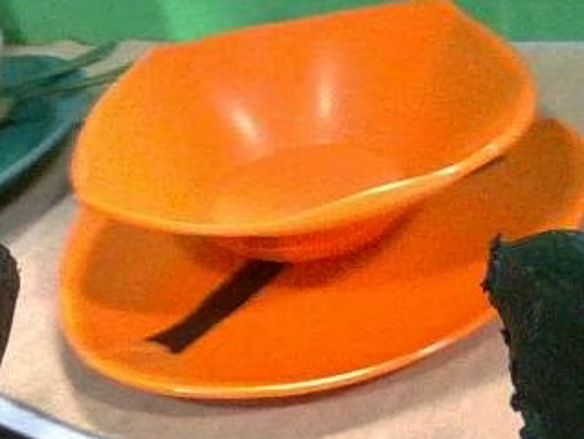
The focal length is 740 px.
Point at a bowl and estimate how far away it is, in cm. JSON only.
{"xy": [283, 140], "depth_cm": 36.6}
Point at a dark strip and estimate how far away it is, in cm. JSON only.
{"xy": [226, 298], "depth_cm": 29.1}
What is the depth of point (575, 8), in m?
0.401
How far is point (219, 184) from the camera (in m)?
0.350
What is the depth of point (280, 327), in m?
0.269
